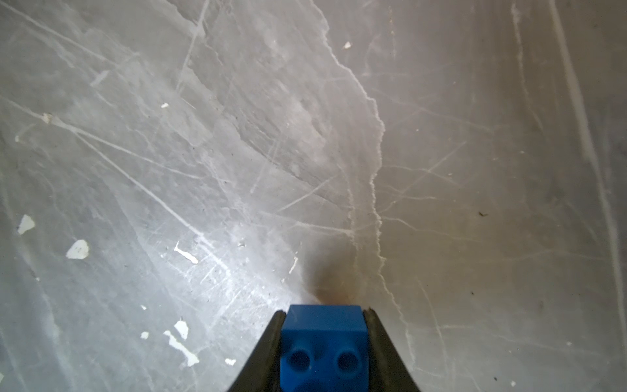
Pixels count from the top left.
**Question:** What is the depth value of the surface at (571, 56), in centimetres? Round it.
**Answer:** 10

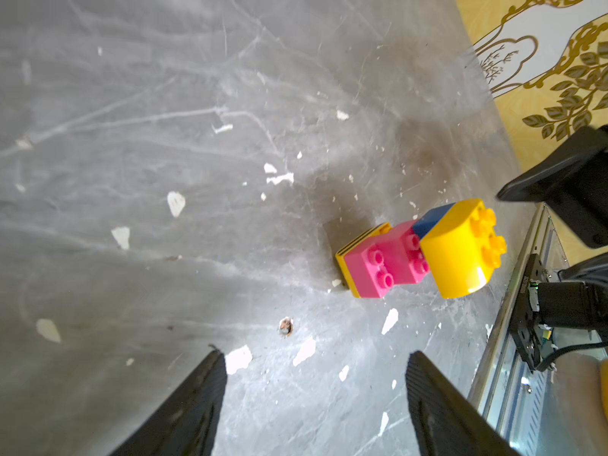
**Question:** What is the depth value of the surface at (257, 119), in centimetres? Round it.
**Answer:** 18

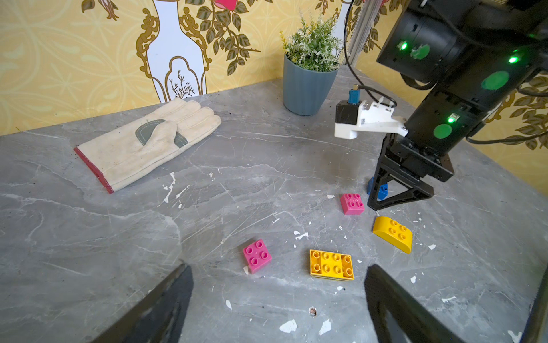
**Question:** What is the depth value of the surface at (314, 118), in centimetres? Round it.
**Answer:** 52

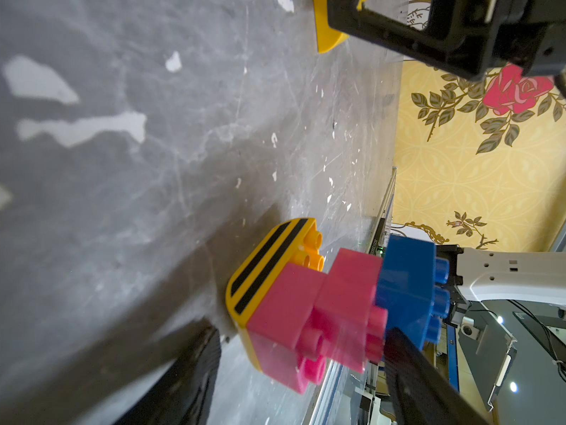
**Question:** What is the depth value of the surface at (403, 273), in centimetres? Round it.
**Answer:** 9

